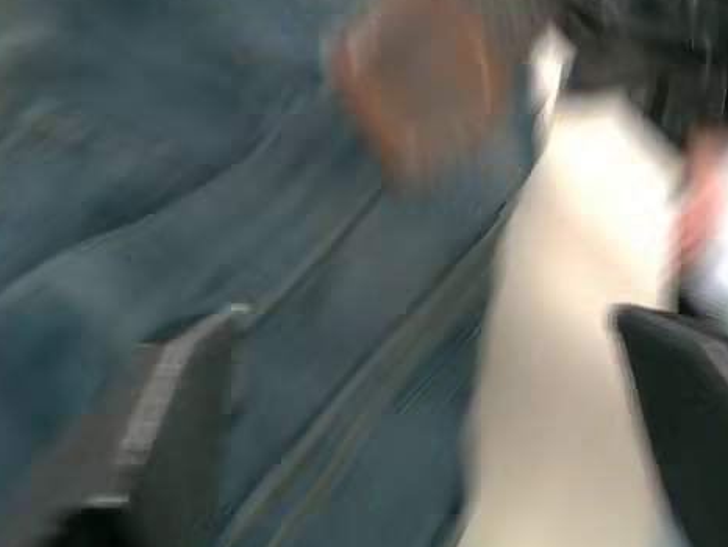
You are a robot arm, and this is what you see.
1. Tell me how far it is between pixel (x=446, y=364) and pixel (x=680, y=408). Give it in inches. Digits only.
5.2
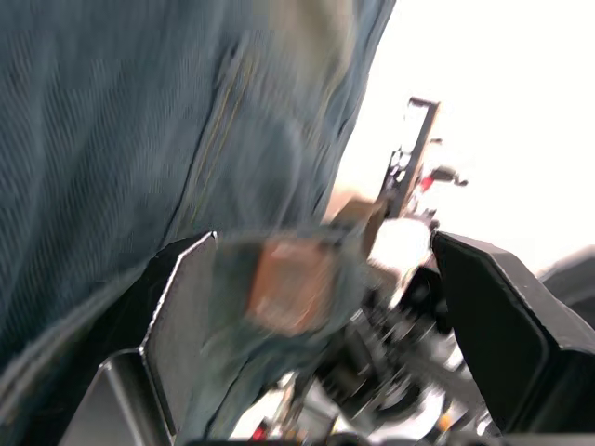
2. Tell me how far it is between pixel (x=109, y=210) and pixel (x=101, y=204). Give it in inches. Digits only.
0.1
